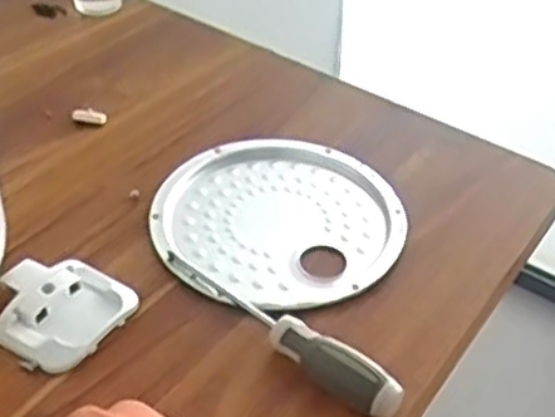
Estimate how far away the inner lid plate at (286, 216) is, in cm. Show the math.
Edges: (148, 226), (408, 226)
True size ≈ 19.3 cm
Apparent size = 408 - 148 = 260 px
Focal length ≈ 820 px
Depth = focal length × true size / apparent size = 820 × 19.3 / 260 = 60.9 cm
